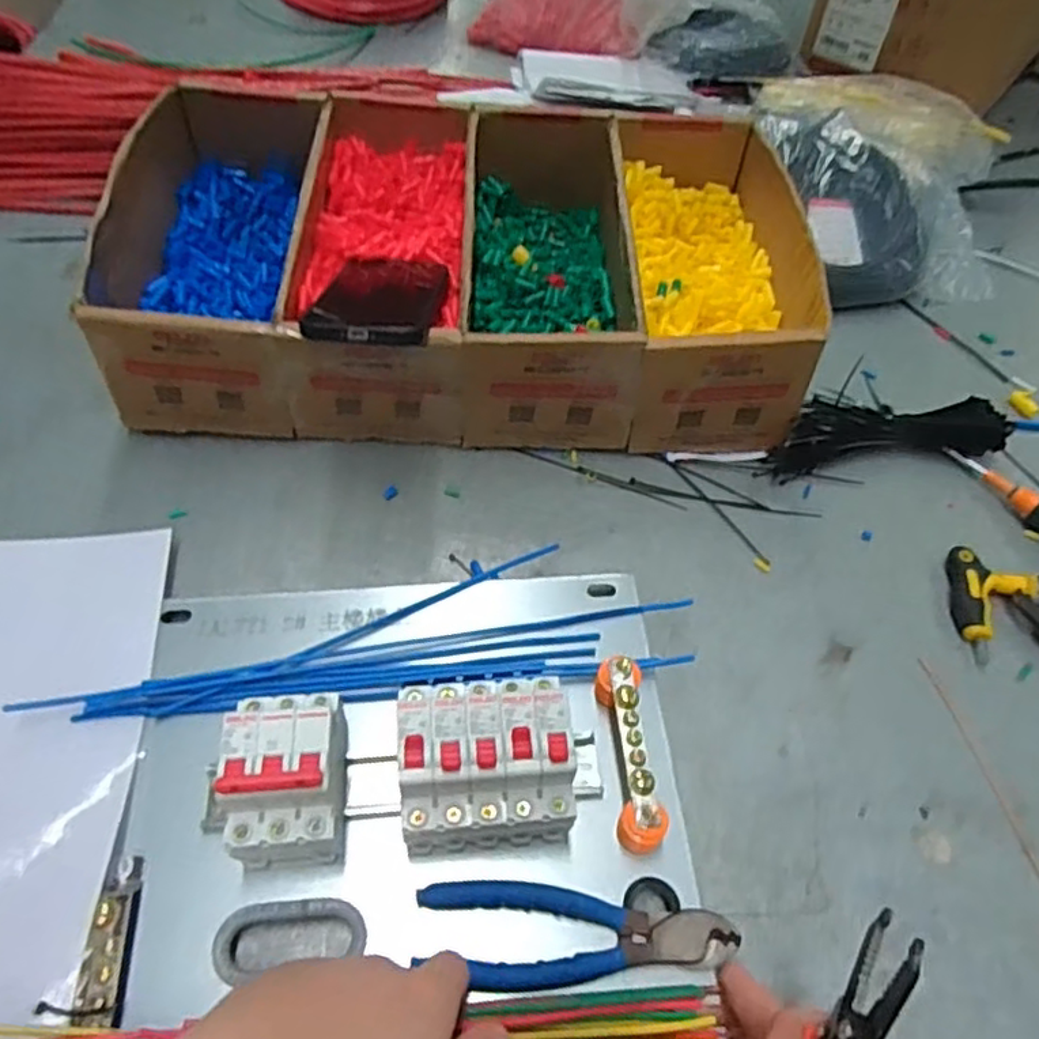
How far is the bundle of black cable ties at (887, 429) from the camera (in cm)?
63.4
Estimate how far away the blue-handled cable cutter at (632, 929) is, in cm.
40.2
